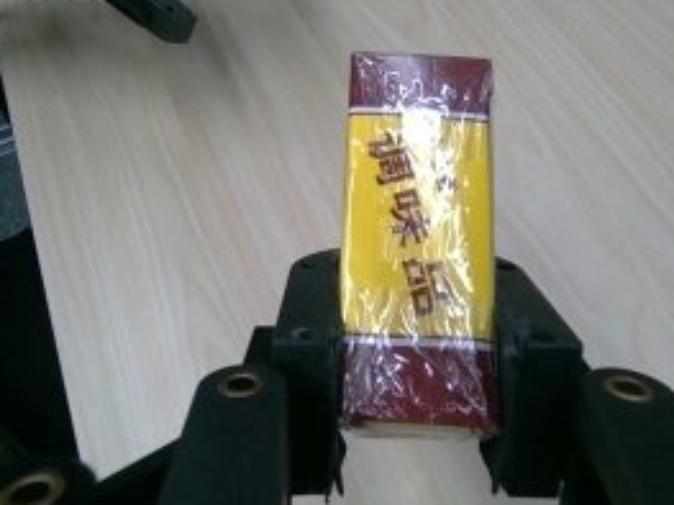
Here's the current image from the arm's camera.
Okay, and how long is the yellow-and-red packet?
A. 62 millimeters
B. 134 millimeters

A. 62 millimeters

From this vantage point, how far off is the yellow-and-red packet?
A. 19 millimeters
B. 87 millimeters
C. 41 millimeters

B. 87 millimeters

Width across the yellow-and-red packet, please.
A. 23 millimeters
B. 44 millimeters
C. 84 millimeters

A. 23 millimeters

